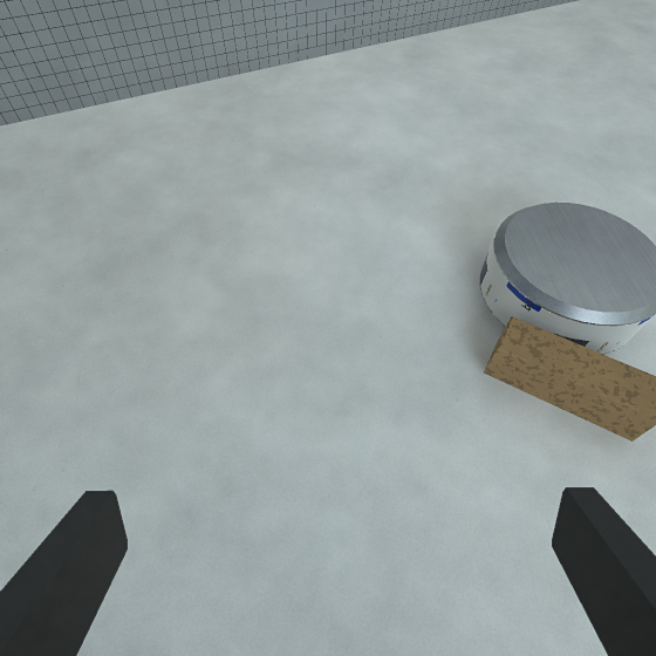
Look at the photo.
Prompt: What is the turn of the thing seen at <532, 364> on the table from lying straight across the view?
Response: around 31°

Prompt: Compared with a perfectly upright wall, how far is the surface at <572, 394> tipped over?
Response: around 0°

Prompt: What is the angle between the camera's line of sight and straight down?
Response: around 36°

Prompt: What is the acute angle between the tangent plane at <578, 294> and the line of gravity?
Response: around 90°

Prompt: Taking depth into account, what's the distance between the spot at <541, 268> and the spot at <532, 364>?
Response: around 5.0 centimetres

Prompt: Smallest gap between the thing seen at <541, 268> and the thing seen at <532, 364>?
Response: around 0.4 centimetres

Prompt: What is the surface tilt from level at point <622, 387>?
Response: around 0°

